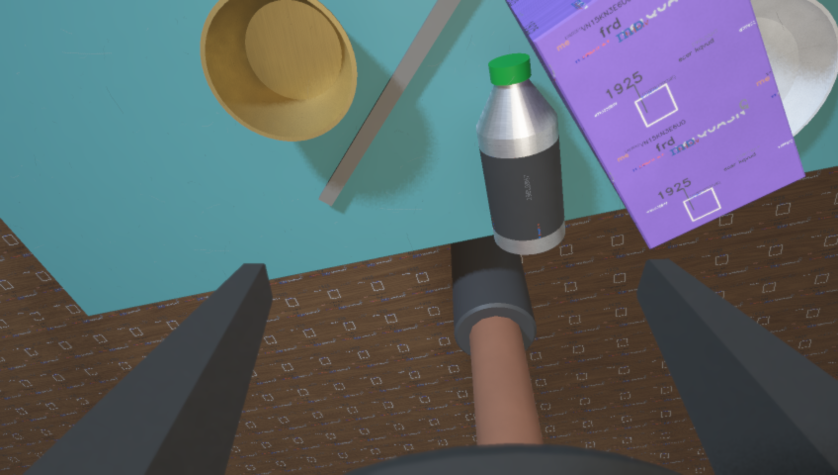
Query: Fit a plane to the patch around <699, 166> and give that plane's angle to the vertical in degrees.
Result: Approx. 90 deg.
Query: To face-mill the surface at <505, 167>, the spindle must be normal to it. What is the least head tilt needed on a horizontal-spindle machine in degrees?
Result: Approx. 62 deg.
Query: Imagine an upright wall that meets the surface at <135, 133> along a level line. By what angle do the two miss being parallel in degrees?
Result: Approx. 90 deg.
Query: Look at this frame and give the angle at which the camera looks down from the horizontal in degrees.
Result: Approx. 55 deg.
